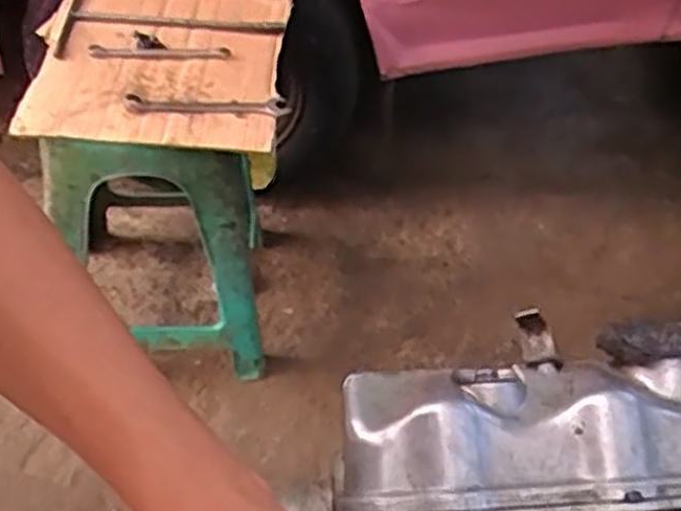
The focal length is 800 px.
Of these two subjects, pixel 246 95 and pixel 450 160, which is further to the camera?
pixel 450 160

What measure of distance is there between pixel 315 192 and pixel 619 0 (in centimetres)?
67.7

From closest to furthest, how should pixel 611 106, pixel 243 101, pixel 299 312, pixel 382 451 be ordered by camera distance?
pixel 382 451
pixel 243 101
pixel 299 312
pixel 611 106

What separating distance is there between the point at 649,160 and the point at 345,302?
2.380 feet

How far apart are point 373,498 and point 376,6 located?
3.225ft

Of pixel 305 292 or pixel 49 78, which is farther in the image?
pixel 305 292

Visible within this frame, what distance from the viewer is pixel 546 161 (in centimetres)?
165.5

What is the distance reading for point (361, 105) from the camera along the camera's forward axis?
1.486 meters

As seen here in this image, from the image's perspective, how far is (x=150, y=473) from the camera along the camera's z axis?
0.294m

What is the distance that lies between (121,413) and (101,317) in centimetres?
4.4

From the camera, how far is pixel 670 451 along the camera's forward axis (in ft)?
1.104

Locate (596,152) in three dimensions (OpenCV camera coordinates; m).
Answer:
(0.533, -0.214, 1.645)

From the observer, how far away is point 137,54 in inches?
41.53

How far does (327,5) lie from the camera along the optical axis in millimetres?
1201

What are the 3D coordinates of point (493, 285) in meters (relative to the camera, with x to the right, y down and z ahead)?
(0.277, 0.054, 1.439)

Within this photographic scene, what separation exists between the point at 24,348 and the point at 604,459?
0.237m

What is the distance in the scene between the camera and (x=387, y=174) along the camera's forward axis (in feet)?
5.308

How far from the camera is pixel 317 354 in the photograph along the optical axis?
4.371 feet

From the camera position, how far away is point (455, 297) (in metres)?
1.420

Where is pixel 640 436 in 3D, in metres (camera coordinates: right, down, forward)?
(0.128, 0.077, 0.337)

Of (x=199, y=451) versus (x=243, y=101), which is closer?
(x=199, y=451)

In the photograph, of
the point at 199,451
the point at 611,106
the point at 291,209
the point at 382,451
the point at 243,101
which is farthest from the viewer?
the point at 611,106

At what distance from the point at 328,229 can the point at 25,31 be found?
1.994 ft
